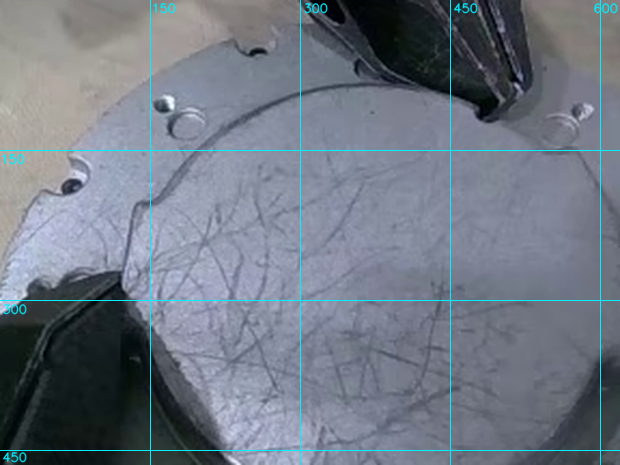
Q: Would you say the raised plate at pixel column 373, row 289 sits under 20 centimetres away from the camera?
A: yes
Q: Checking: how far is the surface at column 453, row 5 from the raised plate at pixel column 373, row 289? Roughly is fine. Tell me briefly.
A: Looks like 4 centimetres.
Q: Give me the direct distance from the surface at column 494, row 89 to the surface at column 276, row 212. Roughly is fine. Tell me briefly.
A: Looks like 3 centimetres.
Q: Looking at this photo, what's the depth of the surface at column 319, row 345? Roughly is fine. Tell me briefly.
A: Estimated at 10 centimetres.
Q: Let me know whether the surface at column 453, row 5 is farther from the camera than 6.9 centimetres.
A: yes
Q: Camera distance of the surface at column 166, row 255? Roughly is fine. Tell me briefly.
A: Roughly 10 centimetres.
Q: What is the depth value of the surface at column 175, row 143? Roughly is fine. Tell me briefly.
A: 11 centimetres.
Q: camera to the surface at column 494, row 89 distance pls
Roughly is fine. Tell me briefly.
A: Around 11 centimetres.
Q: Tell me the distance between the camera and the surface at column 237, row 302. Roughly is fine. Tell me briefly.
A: Looks like 10 centimetres.
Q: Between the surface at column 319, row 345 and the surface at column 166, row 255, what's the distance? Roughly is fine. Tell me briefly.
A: Around 2 centimetres.
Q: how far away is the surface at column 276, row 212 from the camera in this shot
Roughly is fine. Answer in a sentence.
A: Its depth is about 10 centimetres.
